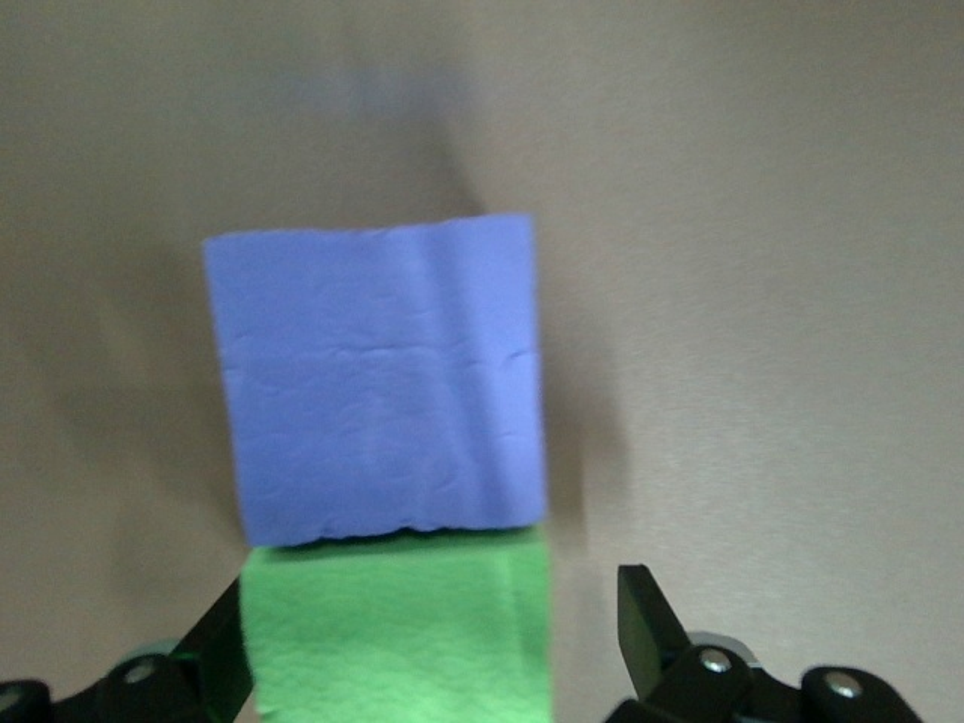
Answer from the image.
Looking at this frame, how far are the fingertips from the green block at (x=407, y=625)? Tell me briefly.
The gap from the gripper tips to the green block at (x=407, y=625) is around 51 mm.
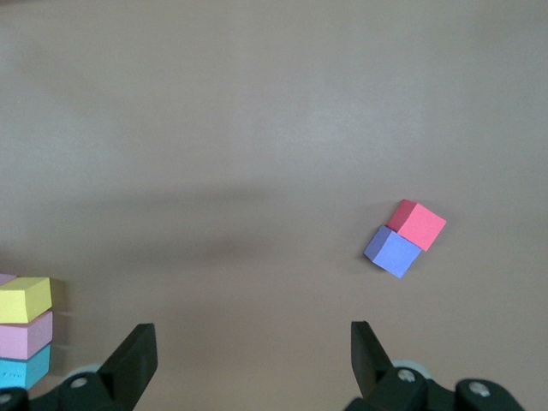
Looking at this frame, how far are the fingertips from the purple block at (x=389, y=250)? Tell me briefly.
The gap from the gripper tips to the purple block at (x=389, y=250) is around 428 mm.
